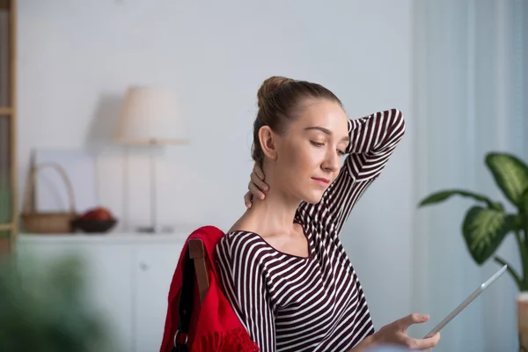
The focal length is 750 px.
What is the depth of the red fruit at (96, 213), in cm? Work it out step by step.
Opposite edges: (79, 216), (112, 217)
Physical size ≈ 17.1 cm
Apparent size = √((112 - 79)² + (217 - 216)²) = 33 px
Distance = focal length × physical size / apparent size = 750 × 17.1 / 33 = 388.6 cm
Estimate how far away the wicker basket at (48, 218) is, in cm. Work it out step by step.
Opposite edges: (48, 162), (48, 233)
Physical size ≈ 36.9 cm
Apparent size = 233 - 162 = 71 px
Distance = focal length × physical size / apparent size = 750 × 36.9 / 71 = 389.8 cm
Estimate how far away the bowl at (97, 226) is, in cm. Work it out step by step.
Opposite edges: (71, 224), (116, 223)
Physical size ≈ 23.5 cm
Apparent size = √((116 - 71)² + (224 - 223)²) = 45 px
Distance = focal length × physical size / apparent size = 750 × 23.5 / 45 = 391.7 cm
